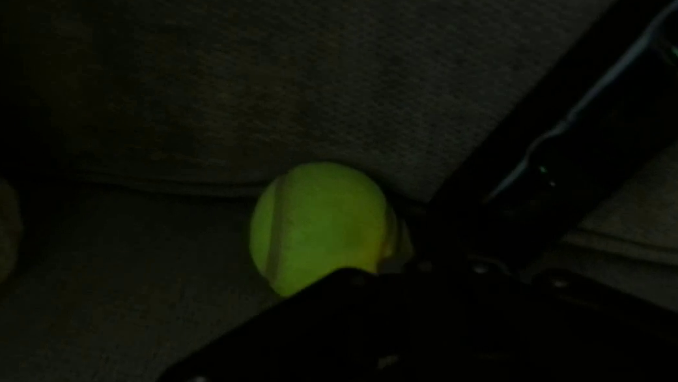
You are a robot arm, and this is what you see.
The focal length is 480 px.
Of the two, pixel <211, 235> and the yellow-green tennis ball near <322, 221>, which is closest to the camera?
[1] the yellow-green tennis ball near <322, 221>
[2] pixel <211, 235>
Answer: 1
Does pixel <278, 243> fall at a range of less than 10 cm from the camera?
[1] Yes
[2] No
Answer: 2
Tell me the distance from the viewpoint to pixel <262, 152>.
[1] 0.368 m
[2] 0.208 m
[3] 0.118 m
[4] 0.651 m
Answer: 2
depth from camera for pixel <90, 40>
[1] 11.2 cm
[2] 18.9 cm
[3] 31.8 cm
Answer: 2
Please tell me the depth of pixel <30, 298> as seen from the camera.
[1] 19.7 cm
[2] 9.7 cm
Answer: 1
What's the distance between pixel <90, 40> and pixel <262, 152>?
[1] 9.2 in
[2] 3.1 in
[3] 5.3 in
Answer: 2
